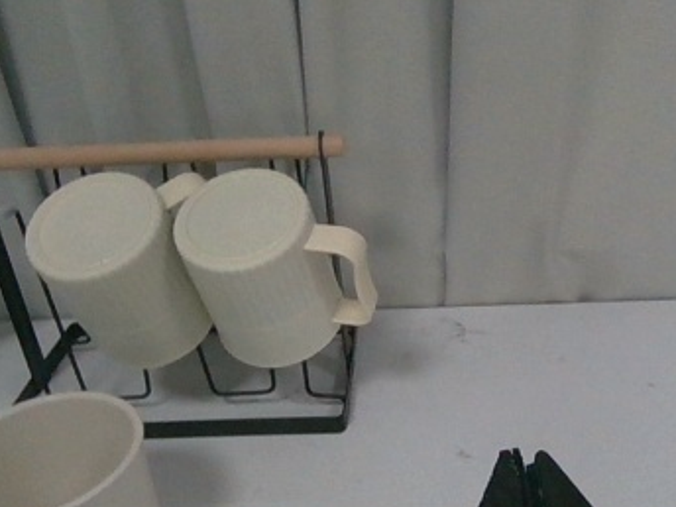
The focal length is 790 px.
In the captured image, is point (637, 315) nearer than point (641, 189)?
No

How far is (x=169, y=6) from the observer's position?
0.507 metres

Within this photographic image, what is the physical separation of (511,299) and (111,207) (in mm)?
326

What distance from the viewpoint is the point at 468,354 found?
57.3 centimetres

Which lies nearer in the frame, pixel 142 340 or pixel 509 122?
pixel 142 340

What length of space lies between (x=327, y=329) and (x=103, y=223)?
0.460ft

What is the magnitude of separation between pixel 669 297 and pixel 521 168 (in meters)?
0.184

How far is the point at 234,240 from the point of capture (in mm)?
426

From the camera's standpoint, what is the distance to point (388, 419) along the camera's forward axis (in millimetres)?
518

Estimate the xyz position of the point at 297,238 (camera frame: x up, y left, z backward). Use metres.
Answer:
(0.008, 0.020, -0.424)

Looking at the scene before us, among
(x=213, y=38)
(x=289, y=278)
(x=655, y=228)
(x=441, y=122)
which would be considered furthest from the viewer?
(x=655, y=228)

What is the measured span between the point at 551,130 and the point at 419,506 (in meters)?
0.264

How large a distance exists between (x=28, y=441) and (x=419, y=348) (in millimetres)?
278

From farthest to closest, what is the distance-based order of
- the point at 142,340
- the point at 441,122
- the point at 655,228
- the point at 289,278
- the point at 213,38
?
the point at 655,228
the point at 441,122
the point at 213,38
the point at 142,340
the point at 289,278

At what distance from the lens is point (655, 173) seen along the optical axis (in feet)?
1.787

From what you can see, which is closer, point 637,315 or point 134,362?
point 134,362

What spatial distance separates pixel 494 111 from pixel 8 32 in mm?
321

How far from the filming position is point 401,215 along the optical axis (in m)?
0.582

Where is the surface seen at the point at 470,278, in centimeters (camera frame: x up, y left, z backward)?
(-2.0, -10.6, -61.4)

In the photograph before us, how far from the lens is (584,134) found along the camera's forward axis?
53.1 centimetres

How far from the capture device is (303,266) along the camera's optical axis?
43.5 cm

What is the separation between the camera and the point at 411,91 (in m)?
0.523

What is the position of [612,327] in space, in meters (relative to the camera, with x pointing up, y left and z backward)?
(-0.057, -0.214, -0.588)
